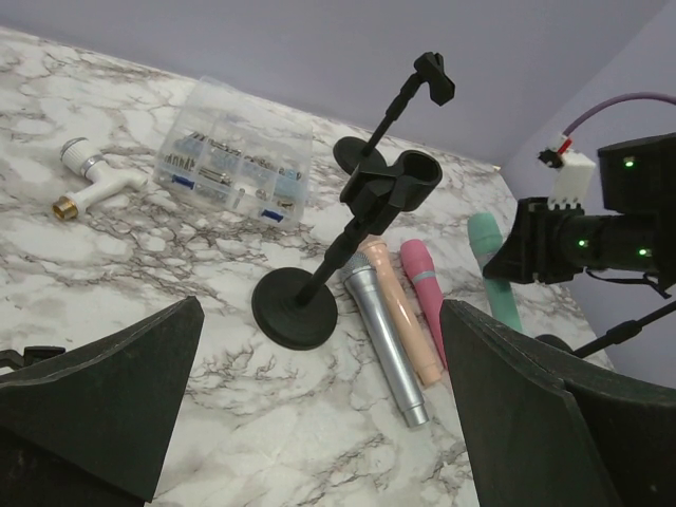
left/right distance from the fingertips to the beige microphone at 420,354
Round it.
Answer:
Right: 11cm.
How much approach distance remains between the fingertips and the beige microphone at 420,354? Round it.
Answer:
About 17cm.
